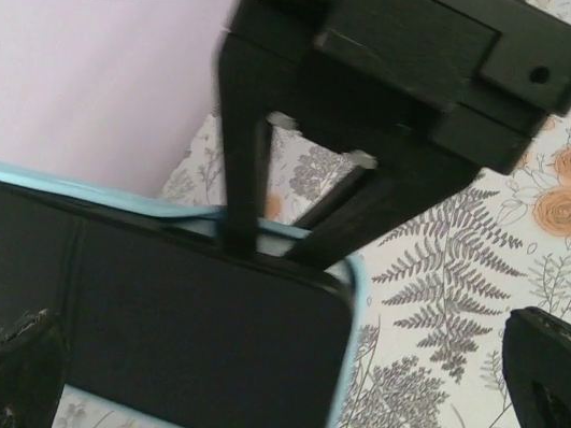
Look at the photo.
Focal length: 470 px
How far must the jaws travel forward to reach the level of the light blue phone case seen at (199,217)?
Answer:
2.0 in
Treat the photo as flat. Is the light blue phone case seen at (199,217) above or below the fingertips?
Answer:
above
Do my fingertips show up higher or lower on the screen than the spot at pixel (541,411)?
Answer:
higher
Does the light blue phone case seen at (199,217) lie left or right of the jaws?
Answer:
left
